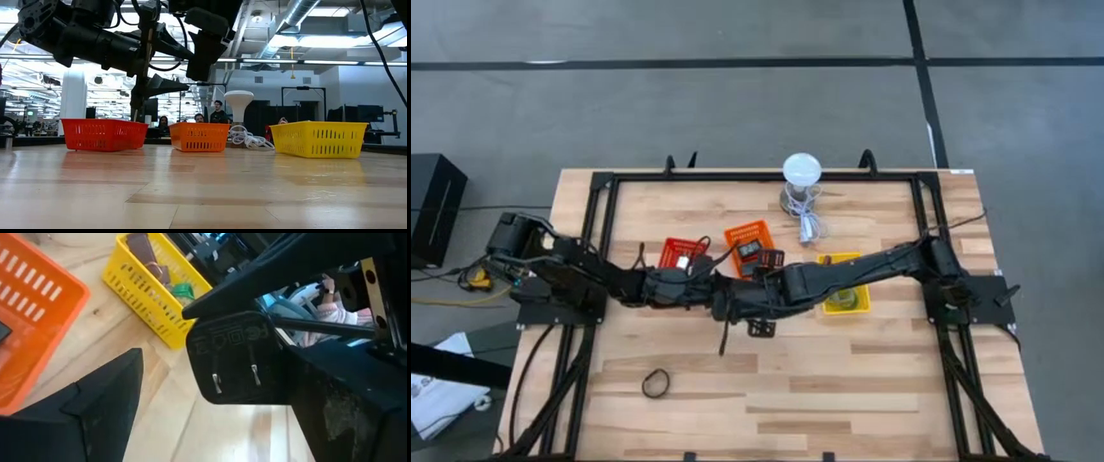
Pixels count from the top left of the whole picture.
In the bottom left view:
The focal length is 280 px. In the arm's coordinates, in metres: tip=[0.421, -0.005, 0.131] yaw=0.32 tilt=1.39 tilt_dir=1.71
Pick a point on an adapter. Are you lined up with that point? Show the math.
Adapter: at (243, 364)
Going straight down, the gripper lands at: (214, 359)
Offset right in the picture ≈ 0.005 m
Offset up in the picture ≈ -0.006 m
Picture right, in the arm's axes = (cos(yaw), sin(yaw)) = (cos(0.32), sin(0.32)) = (0.949, 0.315)
Picture up, in the arm's axes = (-sin(yaw), cos(yaw)) = (-0.315, 0.949)
Move = offset right × picture right + offset up × picture up = 0.005 × (0.949, 0.315) + (-0.006) × (-0.315, 0.949) = (0.007, -0.004) m
Target = tip + move = (0.421, -0.005) + (0.007, -0.004) = (0.428, -0.009) m
Distance to move = √(0.007² + (-0.004)²) = 0.008 m
Lined up (within 0.02 m)? 0.008 < 0.02, so yes
